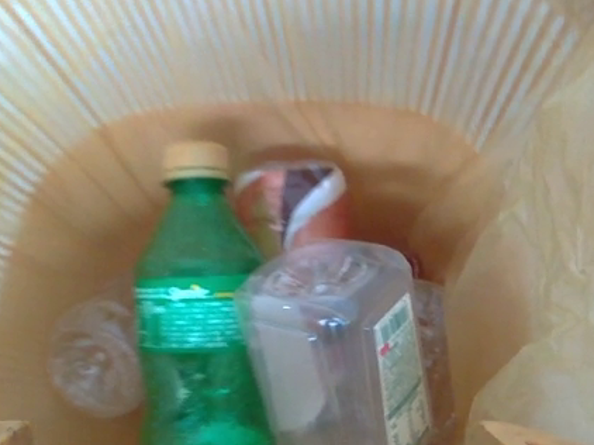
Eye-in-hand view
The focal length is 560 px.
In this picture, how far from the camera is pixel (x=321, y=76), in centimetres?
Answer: Approximately 24.6 cm.
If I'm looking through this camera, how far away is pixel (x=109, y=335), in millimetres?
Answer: About 266 mm from the camera.
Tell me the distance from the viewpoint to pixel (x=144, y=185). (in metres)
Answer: Roughly 0.308 m from the viewpoint.
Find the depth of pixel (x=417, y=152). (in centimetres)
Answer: I'd estimate 27.2 cm.
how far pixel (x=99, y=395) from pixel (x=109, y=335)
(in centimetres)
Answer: Roughly 3.3 cm.
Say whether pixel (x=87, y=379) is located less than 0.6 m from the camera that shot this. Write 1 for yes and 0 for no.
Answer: 1
